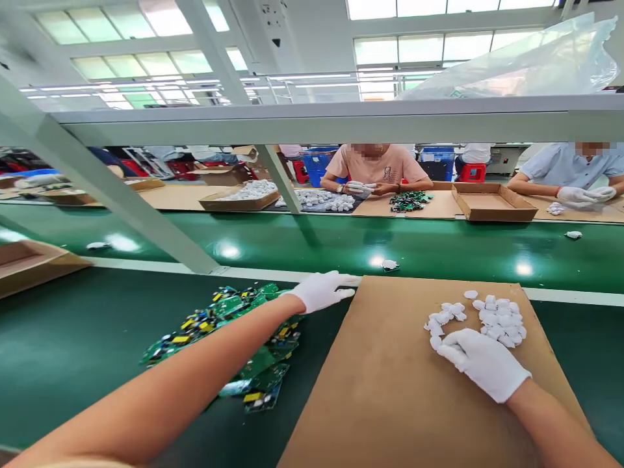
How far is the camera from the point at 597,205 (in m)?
0.45

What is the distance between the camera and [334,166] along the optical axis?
1228mm

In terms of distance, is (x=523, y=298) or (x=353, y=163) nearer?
(x=523, y=298)

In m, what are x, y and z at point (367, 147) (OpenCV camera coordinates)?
(0.257, -0.569, 0.998)

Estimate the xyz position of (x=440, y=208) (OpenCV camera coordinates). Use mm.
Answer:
(518, -151, 744)

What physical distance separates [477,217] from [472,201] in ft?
1.12

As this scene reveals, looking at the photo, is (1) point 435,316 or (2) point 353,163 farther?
(2) point 353,163

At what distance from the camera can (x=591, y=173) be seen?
53.1 cm

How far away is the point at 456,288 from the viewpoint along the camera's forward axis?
35.8cm

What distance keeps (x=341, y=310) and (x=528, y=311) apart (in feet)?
1.28

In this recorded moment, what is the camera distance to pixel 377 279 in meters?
0.46

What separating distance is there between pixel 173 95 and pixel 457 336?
21.420 feet

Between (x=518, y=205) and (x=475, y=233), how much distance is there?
252 mm

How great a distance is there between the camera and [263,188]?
1352 millimetres

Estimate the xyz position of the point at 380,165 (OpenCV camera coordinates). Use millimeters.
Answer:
(358, -508, 1097)

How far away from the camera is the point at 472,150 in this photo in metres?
2.15

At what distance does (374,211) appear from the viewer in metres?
0.85

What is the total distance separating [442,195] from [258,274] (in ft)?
2.81

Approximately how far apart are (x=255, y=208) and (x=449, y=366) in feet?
3.70

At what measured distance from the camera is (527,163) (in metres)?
0.68
